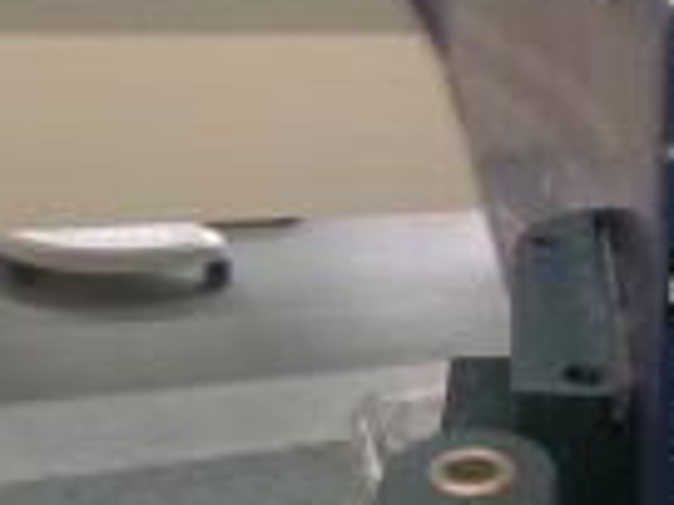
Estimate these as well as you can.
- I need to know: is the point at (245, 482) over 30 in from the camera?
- Yes.
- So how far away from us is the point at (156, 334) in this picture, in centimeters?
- Somewhere near 189.3 cm.
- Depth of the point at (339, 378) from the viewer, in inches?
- Estimated at 69.7 in.
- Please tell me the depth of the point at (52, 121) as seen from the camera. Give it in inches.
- Close to 55.9 in.
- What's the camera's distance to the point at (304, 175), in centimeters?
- It's about 150.8 cm away.
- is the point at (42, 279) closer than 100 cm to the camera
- No.
